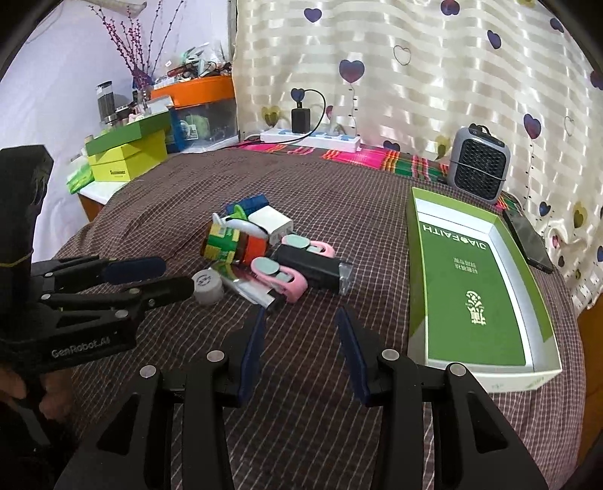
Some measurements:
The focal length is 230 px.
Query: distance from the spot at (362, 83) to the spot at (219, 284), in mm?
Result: approx. 556 millimeters
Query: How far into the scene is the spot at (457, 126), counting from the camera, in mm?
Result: approx. 400 millimeters
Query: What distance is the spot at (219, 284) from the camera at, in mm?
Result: approx. 182 millimeters
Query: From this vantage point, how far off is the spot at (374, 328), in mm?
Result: approx. 165 millimeters
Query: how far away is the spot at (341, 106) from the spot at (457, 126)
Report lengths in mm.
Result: approx. 306 millimeters
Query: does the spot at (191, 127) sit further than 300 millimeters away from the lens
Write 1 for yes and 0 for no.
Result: 1
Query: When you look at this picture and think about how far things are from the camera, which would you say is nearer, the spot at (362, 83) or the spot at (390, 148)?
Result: the spot at (362, 83)
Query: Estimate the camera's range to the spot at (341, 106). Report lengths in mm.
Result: approx. 515 millimeters
